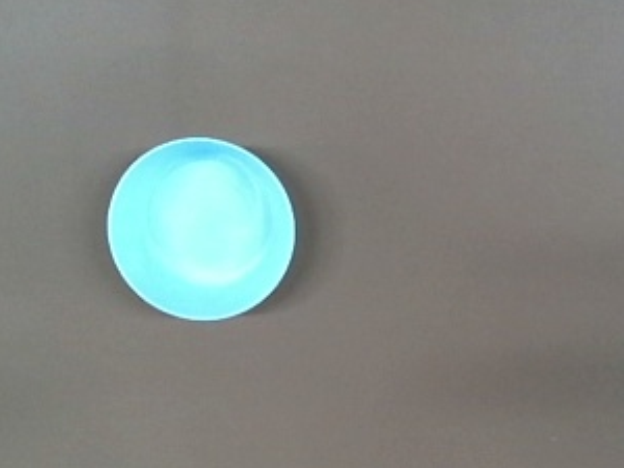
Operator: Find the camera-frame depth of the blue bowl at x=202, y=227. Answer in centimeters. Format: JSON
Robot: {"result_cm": 55.8}
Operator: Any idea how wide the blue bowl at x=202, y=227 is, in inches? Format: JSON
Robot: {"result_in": 4.8}
